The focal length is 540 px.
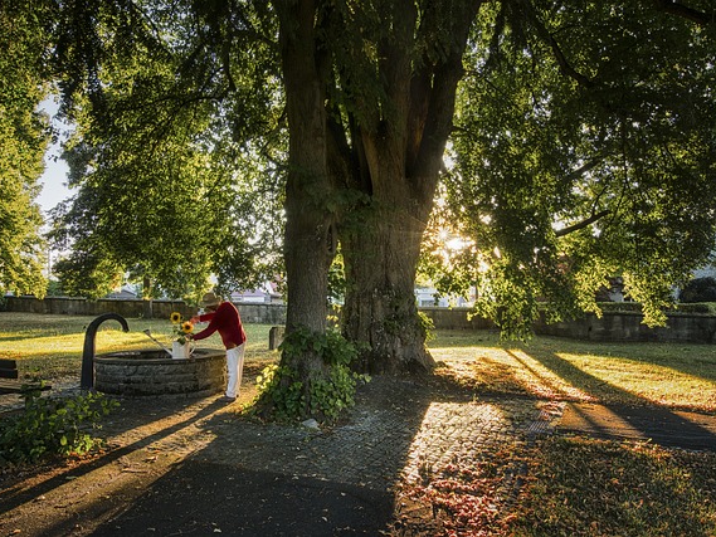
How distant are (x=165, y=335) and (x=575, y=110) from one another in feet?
54.8

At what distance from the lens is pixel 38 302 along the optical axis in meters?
36.6

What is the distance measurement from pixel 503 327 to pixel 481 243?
2443mm

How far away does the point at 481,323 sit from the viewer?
2475 cm

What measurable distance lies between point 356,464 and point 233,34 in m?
5.87

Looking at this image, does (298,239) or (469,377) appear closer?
(298,239)

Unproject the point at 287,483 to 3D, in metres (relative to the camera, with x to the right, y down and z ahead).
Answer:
(-0.64, 1.95, 4.88)

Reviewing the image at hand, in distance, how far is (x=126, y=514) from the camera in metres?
4.15

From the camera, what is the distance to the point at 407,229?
10.7 m

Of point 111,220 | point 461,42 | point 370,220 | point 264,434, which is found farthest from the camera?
point 111,220

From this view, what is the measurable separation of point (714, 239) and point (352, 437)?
9.41 meters

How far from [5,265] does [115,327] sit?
7473mm

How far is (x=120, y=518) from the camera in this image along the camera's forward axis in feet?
13.4

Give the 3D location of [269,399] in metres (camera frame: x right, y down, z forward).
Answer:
(-1.19, 1.77, 7.27)

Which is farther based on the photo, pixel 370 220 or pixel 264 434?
pixel 370 220

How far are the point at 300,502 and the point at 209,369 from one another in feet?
16.8

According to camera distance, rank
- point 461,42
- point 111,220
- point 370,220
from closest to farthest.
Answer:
1. point 370,220
2. point 461,42
3. point 111,220

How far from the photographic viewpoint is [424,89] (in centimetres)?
1113

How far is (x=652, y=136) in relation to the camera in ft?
33.5

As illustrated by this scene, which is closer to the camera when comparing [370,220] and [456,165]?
[370,220]

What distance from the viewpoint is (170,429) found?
22.0ft

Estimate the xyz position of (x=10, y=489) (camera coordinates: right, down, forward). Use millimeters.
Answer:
(-2951, 1883, 4595)

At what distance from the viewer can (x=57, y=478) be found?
4.87 m
